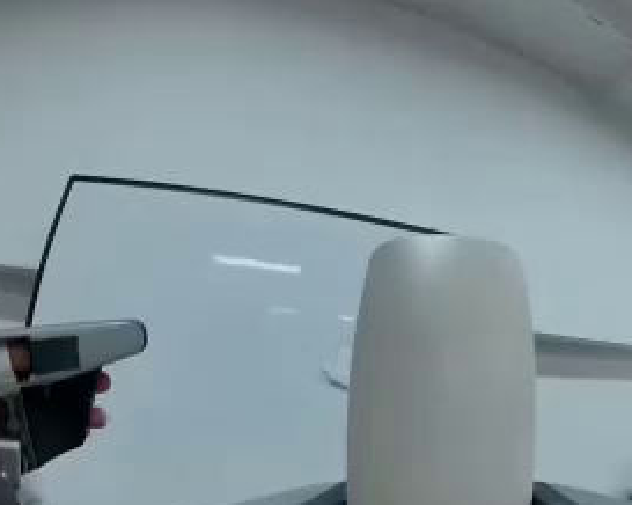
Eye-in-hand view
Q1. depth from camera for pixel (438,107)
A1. around 1.494 m

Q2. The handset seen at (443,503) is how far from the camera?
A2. around 0.062 m

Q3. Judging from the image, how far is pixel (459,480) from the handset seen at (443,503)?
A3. around 0.007 m

